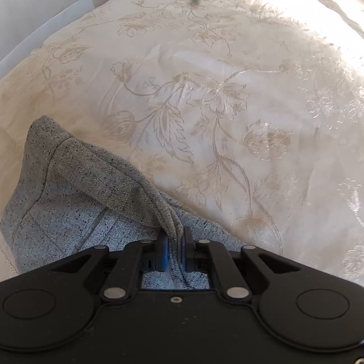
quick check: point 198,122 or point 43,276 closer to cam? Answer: That would be point 43,276.
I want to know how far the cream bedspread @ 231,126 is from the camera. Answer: It's 21.7 cm away.
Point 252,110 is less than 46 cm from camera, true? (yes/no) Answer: yes
